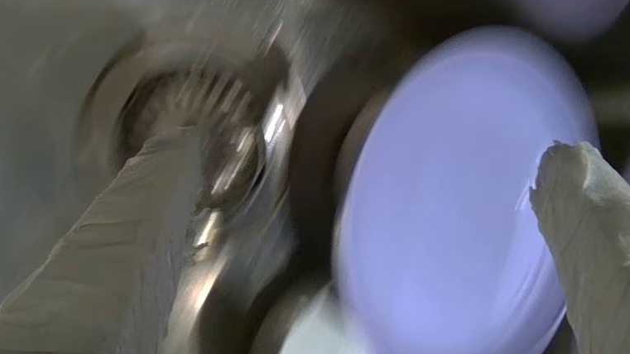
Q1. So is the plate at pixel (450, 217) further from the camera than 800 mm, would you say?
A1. nope

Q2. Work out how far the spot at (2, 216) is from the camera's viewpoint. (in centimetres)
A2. 25.1 cm

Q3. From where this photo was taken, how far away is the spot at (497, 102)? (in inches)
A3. 12.6 in

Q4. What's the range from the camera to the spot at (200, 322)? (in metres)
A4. 0.297 m

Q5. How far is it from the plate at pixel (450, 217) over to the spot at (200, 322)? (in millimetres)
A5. 159 mm

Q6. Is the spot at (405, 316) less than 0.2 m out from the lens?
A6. nope

